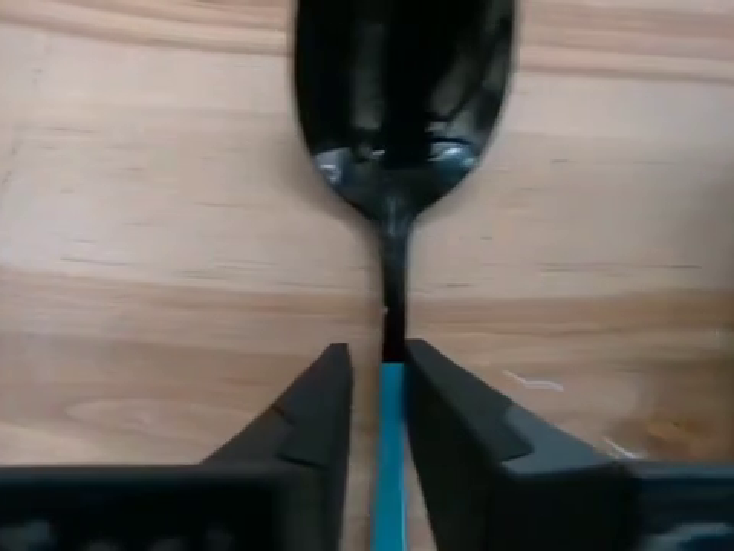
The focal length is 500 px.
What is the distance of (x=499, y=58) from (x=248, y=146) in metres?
0.052

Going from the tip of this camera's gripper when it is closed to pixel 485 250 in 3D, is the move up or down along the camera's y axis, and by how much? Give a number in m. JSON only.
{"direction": "up", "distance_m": 0.024}

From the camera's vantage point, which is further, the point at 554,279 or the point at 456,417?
the point at 554,279

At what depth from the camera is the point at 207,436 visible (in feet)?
0.344

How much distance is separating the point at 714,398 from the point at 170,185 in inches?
5.07

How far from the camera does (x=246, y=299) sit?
0.104 m

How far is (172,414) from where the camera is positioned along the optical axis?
10.4 centimetres

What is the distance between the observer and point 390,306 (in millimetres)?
101

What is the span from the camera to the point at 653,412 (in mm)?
116

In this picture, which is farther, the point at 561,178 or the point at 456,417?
the point at 561,178

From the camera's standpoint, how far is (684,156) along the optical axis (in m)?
0.113

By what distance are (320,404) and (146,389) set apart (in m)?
0.049

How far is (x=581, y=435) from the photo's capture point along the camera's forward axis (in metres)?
0.114

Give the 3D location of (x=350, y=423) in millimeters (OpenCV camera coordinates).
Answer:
(-3, 29, 98)

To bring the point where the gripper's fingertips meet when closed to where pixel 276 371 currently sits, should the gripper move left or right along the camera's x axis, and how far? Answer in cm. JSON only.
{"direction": "left", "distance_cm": 2.3}

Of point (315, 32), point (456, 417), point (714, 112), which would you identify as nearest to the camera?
point (456, 417)

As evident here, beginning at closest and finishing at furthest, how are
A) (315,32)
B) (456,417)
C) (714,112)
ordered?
1. (456,417)
2. (315,32)
3. (714,112)

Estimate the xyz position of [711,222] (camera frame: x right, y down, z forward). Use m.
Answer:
(0.075, -0.012, 0.114)

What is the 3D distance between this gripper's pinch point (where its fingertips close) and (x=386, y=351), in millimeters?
8

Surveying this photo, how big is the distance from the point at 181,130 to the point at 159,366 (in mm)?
49

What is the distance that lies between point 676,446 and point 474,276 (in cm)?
6.1

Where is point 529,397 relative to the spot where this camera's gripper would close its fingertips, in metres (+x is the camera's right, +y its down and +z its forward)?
(0.033, 0.008, 0.003)

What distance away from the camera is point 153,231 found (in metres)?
0.101

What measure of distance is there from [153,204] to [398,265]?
5.2 cm

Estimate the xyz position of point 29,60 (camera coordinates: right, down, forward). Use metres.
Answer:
(-0.068, -0.043, 0.096)

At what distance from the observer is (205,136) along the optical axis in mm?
101
